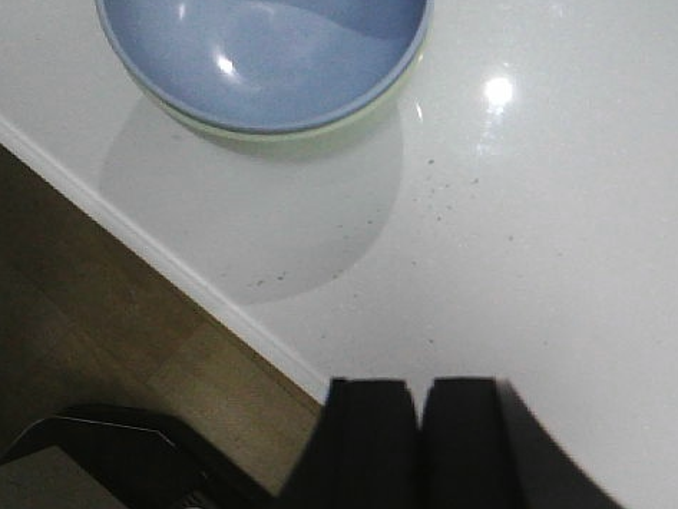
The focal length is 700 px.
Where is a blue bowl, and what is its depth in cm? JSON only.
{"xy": [261, 7], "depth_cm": 34.1}
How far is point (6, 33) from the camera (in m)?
0.355
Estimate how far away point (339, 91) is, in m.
0.327
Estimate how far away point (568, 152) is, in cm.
34.4
